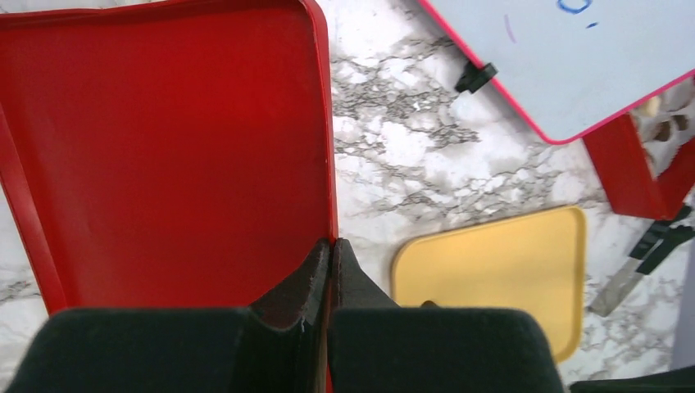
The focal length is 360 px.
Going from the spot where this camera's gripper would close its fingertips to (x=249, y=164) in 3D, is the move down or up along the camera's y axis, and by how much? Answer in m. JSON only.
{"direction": "up", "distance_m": 0.034}

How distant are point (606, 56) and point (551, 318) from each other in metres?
0.338

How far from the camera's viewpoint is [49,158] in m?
0.152

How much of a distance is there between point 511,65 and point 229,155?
0.307 metres

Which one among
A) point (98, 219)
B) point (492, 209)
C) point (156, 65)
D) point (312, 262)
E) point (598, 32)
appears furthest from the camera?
point (492, 209)

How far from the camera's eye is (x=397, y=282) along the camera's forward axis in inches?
14.32

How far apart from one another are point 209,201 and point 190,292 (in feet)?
0.159

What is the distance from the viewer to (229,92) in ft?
0.453

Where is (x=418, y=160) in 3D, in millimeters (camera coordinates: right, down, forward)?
(69, -41, 361)

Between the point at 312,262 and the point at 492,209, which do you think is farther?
the point at 492,209

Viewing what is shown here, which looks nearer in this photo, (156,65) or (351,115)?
(156,65)

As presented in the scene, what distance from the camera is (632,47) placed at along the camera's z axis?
0.317 m

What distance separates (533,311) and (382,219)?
272mm

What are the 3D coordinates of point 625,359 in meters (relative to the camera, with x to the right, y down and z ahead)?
(0.465, 0.268, 0.594)

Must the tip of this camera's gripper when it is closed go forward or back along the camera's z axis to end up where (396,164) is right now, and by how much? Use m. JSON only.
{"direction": "forward", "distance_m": 0.200}

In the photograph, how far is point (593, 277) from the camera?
1.713ft

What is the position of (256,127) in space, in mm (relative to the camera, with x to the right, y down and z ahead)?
(-38, -29, 141)

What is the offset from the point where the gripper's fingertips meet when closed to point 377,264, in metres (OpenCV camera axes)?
(0.034, 0.045, 0.205)

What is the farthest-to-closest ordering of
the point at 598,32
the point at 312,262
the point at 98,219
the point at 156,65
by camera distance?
1. the point at 598,32
2. the point at 98,219
3. the point at 156,65
4. the point at 312,262

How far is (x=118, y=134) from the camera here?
14.7 centimetres

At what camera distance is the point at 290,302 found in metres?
0.081

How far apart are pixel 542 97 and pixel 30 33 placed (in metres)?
0.393

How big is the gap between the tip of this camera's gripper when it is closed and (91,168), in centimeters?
11.0

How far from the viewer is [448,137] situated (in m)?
0.374

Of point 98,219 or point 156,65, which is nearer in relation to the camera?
point 156,65

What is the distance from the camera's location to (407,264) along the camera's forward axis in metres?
0.367

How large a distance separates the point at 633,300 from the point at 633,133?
0.328m
